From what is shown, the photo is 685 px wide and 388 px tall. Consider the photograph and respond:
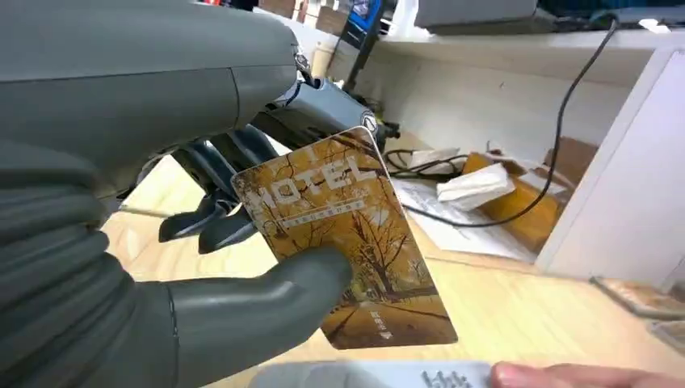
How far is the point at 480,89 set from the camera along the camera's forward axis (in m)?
0.77

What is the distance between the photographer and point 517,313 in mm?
278

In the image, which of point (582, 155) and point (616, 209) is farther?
point (582, 155)

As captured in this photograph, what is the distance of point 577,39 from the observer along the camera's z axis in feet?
1.23

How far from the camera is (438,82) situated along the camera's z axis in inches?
36.67

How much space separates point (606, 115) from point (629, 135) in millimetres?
226

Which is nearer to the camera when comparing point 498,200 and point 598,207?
point 598,207

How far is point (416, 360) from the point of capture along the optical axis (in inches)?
7.80

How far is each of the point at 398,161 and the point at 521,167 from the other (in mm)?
200

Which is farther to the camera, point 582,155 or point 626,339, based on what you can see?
point 582,155

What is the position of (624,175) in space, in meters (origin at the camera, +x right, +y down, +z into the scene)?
(0.268, -0.020, 0.332)

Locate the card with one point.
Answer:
(348, 235)

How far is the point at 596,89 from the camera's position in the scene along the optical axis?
515 millimetres

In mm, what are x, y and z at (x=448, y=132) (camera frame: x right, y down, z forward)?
(249, -156, 858)

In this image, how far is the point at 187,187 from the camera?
0.30 metres

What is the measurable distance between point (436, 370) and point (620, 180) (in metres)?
0.28

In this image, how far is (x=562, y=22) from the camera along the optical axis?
38.8 cm

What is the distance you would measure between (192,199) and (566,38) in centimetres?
43.1
